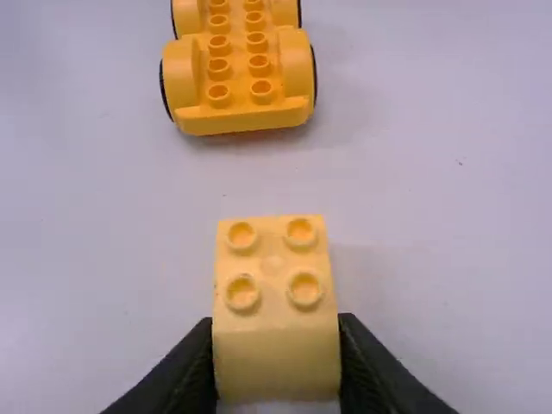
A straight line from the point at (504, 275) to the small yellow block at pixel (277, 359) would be 0.079 m long.
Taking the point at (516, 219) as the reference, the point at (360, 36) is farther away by 0.060 m.
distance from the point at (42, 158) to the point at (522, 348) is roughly 0.189 m
